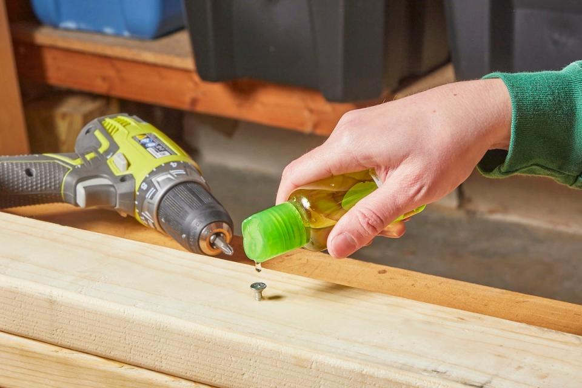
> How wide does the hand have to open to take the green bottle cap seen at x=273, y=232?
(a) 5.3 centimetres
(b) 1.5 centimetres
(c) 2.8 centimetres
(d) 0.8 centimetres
c
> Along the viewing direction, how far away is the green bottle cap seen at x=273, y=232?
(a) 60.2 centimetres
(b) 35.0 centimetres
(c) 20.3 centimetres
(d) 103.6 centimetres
a
